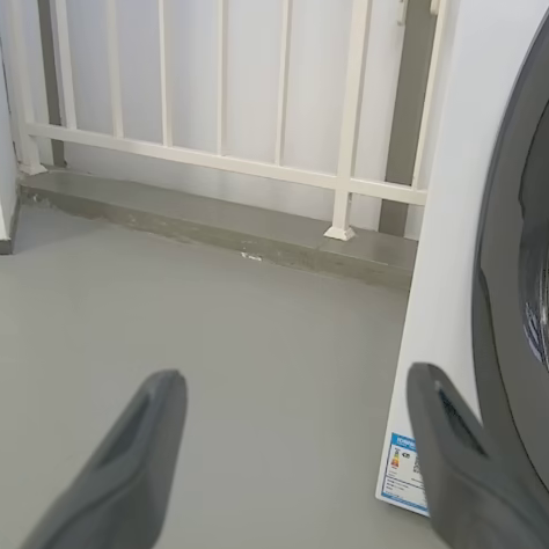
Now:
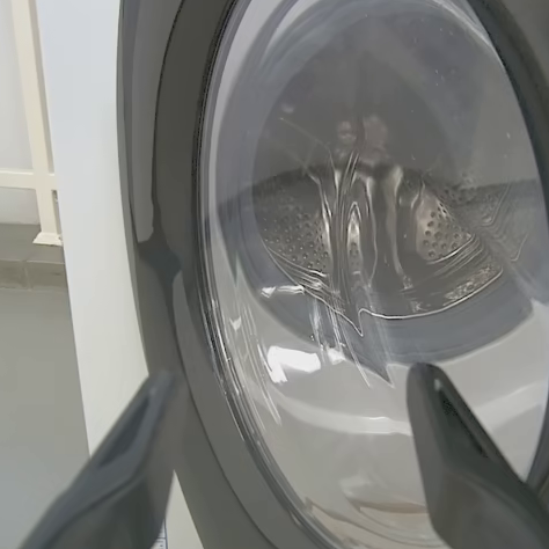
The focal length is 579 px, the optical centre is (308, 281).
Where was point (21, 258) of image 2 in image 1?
[314, 246]
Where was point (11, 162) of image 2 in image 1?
[319, 166]
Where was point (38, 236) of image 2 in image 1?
[329, 230]
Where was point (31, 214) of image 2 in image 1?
[325, 211]
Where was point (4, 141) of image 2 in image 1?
[318, 147]
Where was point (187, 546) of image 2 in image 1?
hidden
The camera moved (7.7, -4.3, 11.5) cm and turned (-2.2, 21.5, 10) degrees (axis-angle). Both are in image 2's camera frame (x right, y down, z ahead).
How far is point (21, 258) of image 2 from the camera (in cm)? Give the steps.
In image 1: (314, 246)
Lens distortion: small
Without the rotation = (314, 246) rotated by (2.2, -21.5, -10) degrees = (79, 240)
Disparity in x = 79 - 21 = 58 px
Pixels from centre = 79 - 308 = -229 px
Depth = (focal length * move right - pixels from centre * move ahead) / disparity = (579 * 7.7 - (-229) * 11.5) / 58 = (4458.3 - (-2633.5)) / 58 = 7091.8 / 58 = 122.3 cm
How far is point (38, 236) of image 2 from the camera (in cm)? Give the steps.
In image 1: (329, 230)
Lens distortion: small
Without the rotation = (329, 230) rotated by (2.2, -21.5, -10) degrees = (92, 220)
Disparity in x = 92 - 38 = 54 px
Pixels from centre = 92 - 308 = -216 px
Depth = (focal length * move right - pixels from centre * move ahead) / disparity = (579 * 7.7 - (-216) * 11.5) / 54 = (4458.3 - (-2484)) / 54 = 6942.3 / 54 = 128.6 cm
